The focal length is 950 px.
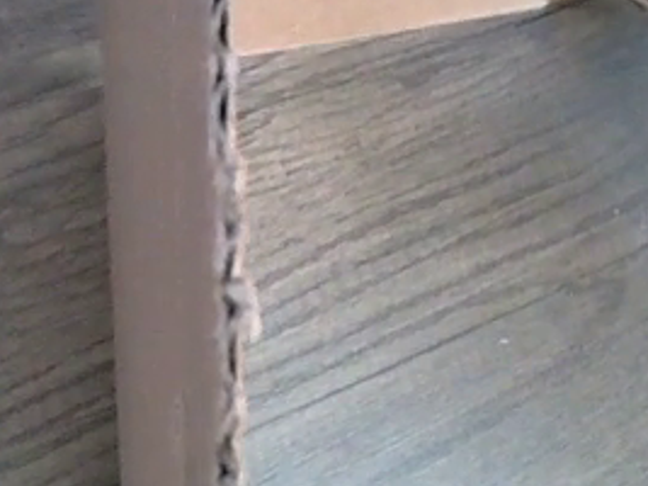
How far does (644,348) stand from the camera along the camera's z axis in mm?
473

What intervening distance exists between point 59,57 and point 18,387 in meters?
0.137

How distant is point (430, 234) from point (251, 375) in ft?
0.346

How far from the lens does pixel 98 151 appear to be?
1.266 feet

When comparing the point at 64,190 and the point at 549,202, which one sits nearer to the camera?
the point at 64,190

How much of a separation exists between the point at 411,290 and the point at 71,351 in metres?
0.152

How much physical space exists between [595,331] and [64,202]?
252mm

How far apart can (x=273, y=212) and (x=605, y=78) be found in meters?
0.192

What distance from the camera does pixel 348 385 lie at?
1.352ft

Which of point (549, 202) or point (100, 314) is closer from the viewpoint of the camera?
point (100, 314)

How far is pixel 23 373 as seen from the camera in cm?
36.0

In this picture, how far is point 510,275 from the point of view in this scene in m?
0.452

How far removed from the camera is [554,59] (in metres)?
0.482

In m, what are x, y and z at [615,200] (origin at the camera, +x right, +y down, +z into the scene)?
(0.138, -0.021, 0.481)

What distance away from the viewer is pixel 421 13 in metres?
0.400

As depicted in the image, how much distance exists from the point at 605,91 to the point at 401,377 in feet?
0.601

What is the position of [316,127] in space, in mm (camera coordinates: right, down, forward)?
(-4, -52, 426)

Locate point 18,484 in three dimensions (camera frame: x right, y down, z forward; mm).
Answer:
(-116, 92, 353)

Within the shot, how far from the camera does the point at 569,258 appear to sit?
18.32 inches

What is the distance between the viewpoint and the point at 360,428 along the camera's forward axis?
411 mm
